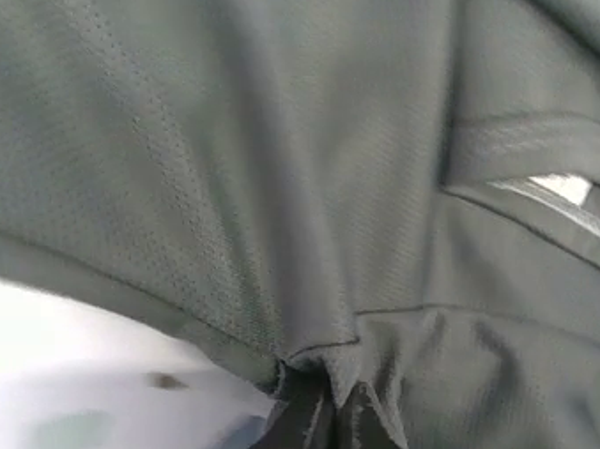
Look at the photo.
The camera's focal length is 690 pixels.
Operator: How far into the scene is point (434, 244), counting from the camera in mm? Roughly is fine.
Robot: 149
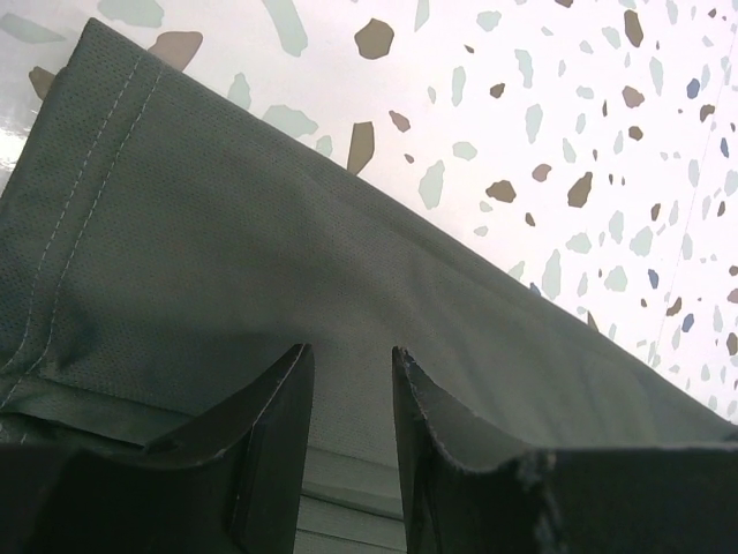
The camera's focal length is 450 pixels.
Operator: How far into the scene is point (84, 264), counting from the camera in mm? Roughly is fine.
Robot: 138
